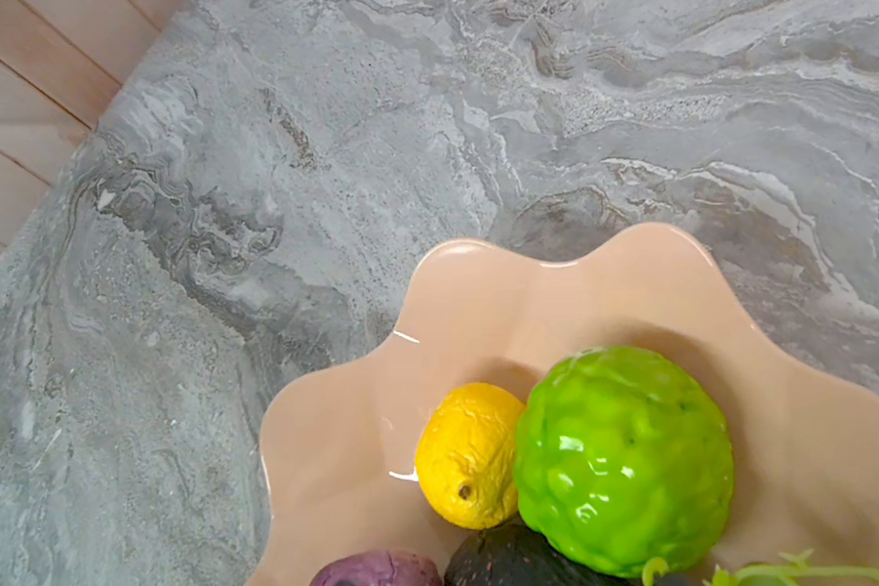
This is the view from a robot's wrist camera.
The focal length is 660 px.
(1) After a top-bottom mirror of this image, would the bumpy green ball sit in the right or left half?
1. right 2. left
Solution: 1
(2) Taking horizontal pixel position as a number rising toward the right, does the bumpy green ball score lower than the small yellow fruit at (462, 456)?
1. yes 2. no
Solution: 2
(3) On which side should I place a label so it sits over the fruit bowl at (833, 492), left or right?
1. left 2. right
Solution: 2
